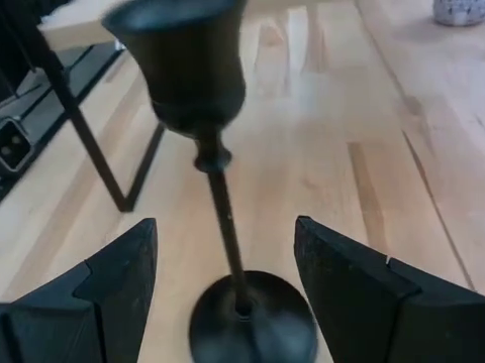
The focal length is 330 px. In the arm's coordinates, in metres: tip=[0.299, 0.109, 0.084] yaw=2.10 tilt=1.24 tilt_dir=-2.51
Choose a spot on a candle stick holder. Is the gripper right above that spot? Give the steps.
Candle stick holder: pixel (218, 151)
Where the gripper would land: (234, 238)
Error right in the image ≈ 0.003 m
Error up in the image ≈ 0.002 m
Image right, in the arm's axes = (cos(yaw), sin(yaw)) = (cos(2.10), sin(2.10)) = (-0.505, 0.863)
Image up, in the arm's axes = (-sin(yaw), cos(yaw)) = (-0.863, -0.505)
Move = error right * image right + error up * image up = 0.003 * (-0.505, 0.863) + 0.002 * (-0.863, -0.505) = (-0.003, 0.002) m
Goal = tip + move = (0.299, 0.109) + (-0.003, 0.002) = (0.296, 0.111) m
Length of the move = sqrt((-0.003)^2 + 0.002^2) = 0.004 m
Lined up (within 0.02 m)? 0.004 < 0.02, so yes
